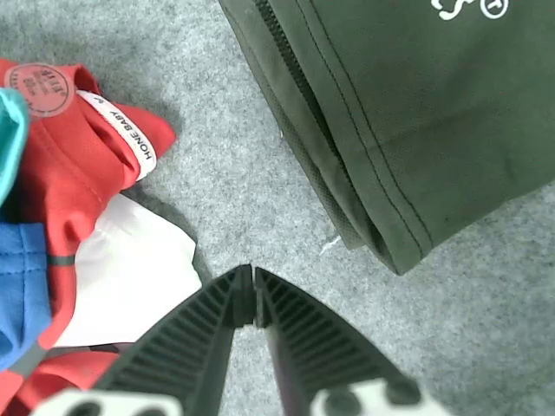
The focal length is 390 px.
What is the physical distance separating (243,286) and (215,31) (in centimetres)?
13.8

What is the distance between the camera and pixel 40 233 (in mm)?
144

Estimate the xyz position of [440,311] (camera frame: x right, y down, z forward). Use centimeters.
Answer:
(8.4, 5.2, 20.0)

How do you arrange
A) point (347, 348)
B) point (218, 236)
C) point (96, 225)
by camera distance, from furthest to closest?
point (218, 236), point (96, 225), point (347, 348)

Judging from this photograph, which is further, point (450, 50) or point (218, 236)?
point (218, 236)

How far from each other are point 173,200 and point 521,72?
0.575 feet

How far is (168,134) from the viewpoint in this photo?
7.48 inches

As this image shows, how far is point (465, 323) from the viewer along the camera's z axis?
0.20m

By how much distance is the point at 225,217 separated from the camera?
208 mm

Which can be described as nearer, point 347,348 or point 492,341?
point 347,348

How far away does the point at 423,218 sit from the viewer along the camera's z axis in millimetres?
172

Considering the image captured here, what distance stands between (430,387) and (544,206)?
4.22 inches

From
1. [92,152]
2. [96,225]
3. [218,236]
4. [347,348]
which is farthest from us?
[218,236]

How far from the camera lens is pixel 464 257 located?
0.640 feet

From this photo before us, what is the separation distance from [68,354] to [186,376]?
0.14 meters

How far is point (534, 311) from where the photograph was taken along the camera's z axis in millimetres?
194

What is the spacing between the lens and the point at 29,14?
20.6 centimetres

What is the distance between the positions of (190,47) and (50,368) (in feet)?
0.56

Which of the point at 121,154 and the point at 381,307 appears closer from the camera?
the point at 121,154

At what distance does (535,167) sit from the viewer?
169 mm

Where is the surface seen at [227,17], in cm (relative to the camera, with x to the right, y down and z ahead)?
(-2.4, -9.3, 19.1)

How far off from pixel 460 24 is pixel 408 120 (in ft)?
0.15

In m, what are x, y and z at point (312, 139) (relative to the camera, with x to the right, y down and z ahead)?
(0.017, -0.032, 0.184)
